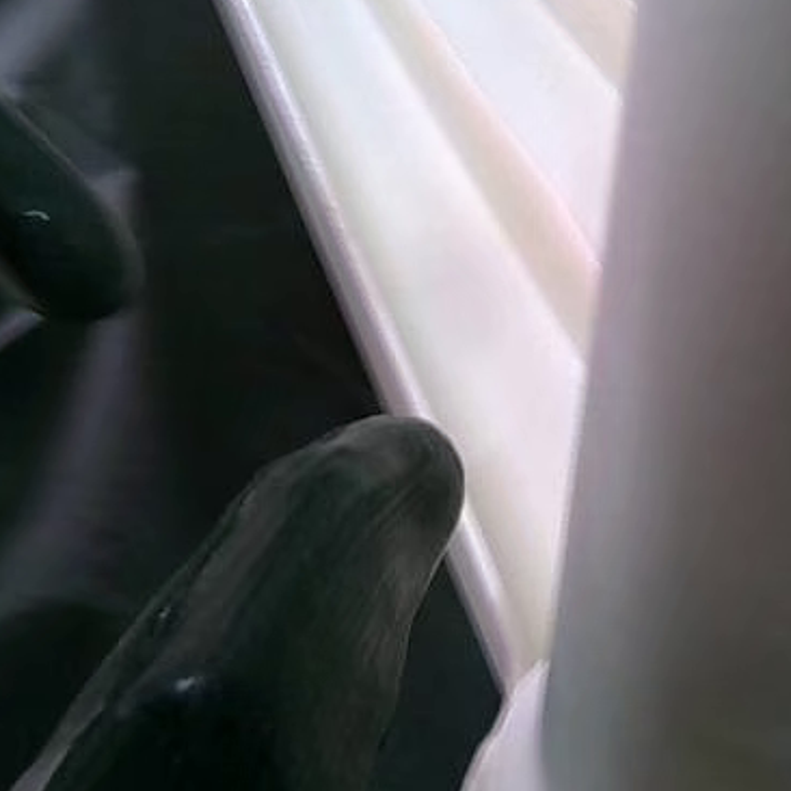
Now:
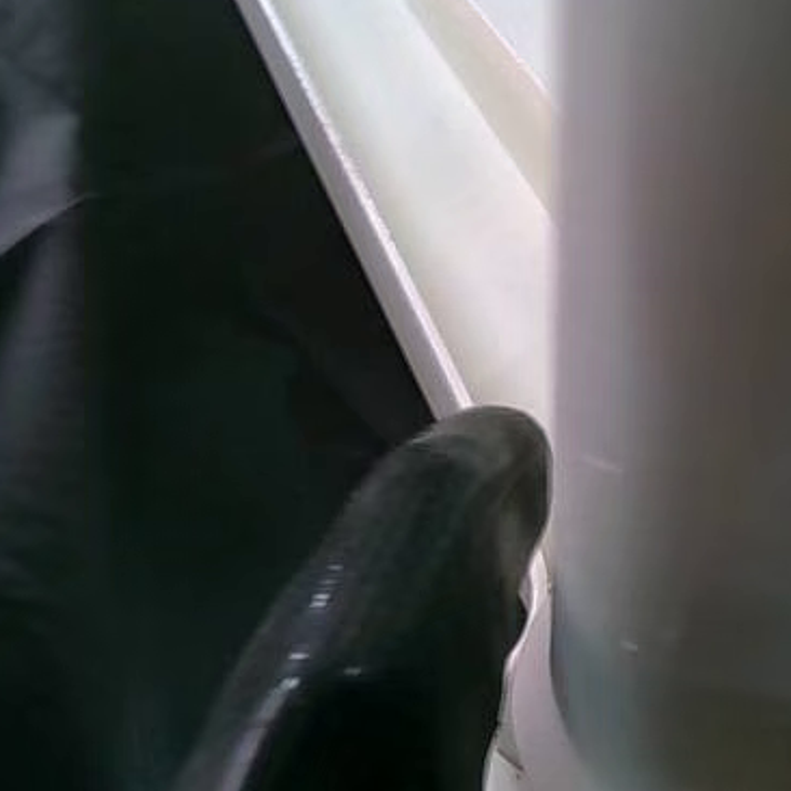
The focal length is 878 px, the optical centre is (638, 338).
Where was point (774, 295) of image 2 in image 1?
out of view
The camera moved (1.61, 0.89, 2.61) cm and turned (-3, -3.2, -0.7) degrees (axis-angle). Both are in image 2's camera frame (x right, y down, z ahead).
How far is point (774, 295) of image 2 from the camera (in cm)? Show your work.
Match in image 1: out of view, so can't triangulate
Depth by eye: about 7.6 cm
